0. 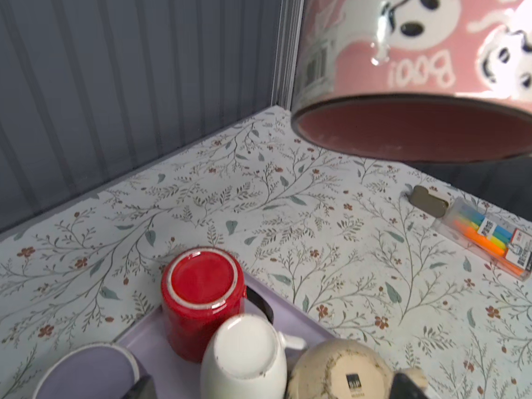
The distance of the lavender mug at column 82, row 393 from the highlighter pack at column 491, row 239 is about 57.1 centimetres.
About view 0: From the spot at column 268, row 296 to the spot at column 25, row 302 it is 28.7 centimetres.
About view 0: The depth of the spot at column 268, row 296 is 39.4 centimetres.
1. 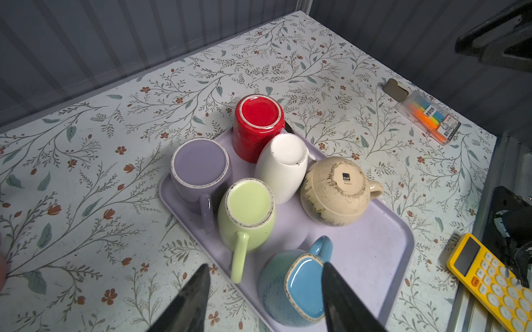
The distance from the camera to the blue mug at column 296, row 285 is 18.4 centimetres.
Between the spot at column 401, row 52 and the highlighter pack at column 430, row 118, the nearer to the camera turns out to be the highlighter pack at column 430, row 118.
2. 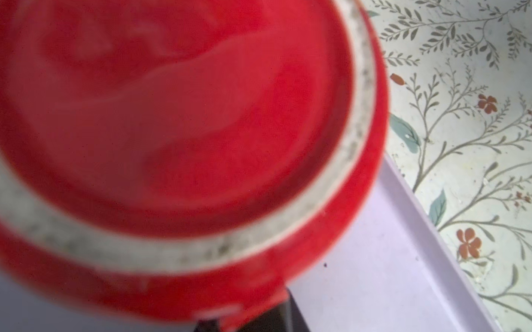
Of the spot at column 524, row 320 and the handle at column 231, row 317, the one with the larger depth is the spot at column 524, row 320.
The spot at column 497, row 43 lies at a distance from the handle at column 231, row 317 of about 24.7 centimetres.
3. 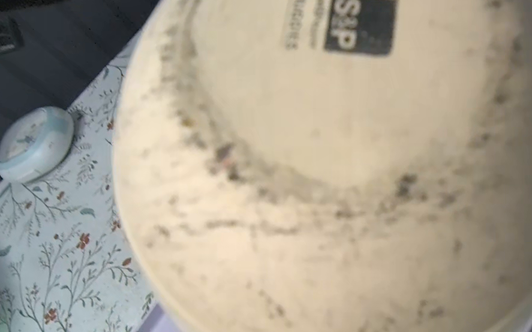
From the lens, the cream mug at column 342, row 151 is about 5.2 centimetres away.
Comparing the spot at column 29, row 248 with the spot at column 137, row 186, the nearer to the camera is the spot at column 137, row 186.
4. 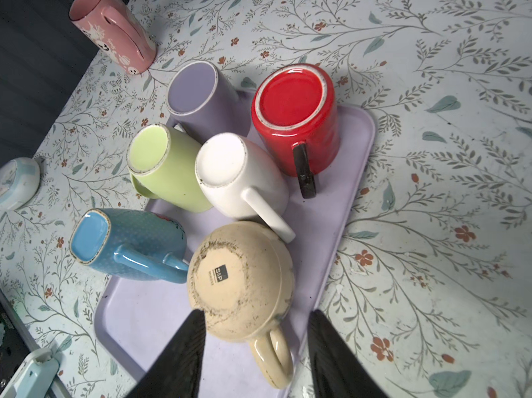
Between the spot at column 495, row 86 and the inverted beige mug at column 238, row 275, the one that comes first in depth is the inverted beige mug at column 238, row 275.
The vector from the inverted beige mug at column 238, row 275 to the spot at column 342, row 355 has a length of 11.6 centimetres.
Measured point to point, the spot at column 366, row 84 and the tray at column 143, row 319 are 40.8 centimetres apart.
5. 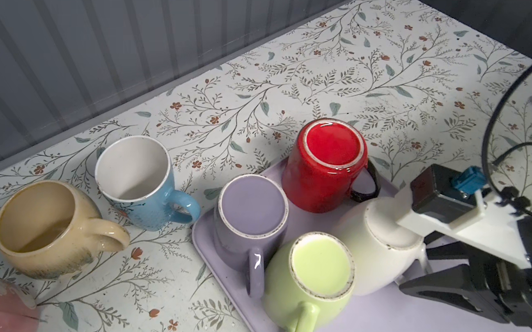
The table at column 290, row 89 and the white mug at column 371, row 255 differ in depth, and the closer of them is the white mug.
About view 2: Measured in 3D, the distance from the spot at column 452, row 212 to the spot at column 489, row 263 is 3.0 centimetres.
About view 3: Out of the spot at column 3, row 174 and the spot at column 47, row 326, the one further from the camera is the spot at column 3, row 174.
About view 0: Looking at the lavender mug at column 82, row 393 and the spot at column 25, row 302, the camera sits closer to the lavender mug at column 82, row 393.
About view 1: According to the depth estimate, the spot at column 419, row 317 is 28.4 centimetres from the camera.
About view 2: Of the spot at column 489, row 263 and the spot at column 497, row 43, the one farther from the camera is the spot at column 497, row 43.
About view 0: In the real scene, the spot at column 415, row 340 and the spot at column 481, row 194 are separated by 40.2 centimetres, point to point.
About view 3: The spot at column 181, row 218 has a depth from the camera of 6.0 centimetres.
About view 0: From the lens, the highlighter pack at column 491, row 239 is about 49.5 centimetres away.
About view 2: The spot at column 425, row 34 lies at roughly 18.0 centimetres from the camera.
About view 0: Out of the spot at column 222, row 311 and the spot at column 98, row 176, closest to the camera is the spot at column 222, row 311.
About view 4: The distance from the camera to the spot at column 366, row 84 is 29.0 centimetres.
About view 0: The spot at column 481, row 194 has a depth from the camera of 63.2 centimetres.
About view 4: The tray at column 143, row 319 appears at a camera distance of 28.9 centimetres.
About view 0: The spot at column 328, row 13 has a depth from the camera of 9.7 centimetres.
